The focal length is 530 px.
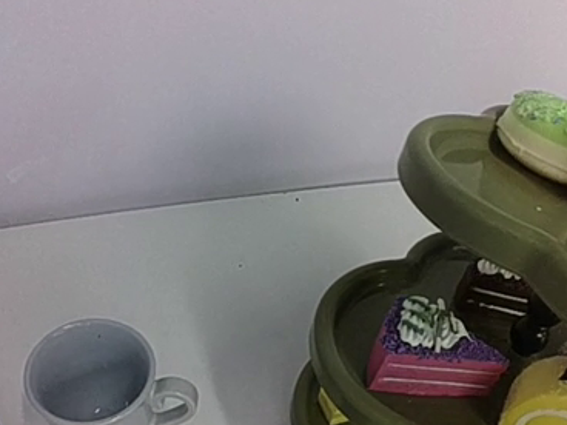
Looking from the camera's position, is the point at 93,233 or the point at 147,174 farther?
the point at 147,174

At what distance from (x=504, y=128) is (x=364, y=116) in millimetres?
415

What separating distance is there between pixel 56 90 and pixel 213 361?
321mm

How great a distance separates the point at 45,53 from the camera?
48.4 cm

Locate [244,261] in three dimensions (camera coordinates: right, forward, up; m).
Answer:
(-0.041, 0.549, -0.051)

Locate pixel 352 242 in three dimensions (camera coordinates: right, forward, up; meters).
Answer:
(0.077, 0.590, -0.034)

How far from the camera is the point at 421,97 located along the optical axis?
67.2 centimetres

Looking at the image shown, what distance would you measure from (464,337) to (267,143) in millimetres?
426

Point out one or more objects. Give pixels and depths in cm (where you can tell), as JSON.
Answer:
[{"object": "pink slice", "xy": [433, 347], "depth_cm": 24.7}, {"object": "bluish cup", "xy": [100, 393], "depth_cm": 35.4}, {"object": "yellow roll", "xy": [561, 413], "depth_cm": 21.6}, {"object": "olive-green three-tier stand", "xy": [564, 245]}, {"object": "green doughnut", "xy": [552, 134], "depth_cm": 23.5}]

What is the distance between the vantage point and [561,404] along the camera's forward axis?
21.6cm

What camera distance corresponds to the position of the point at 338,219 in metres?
0.623

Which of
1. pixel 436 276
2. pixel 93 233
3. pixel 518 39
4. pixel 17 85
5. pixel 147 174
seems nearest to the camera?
pixel 436 276

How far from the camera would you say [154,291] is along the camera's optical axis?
499mm

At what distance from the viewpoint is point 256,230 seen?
59.5 centimetres

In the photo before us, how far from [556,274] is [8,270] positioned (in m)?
0.513

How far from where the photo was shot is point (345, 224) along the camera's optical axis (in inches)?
24.30

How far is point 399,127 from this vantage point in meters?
0.689

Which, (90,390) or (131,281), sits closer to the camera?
(90,390)
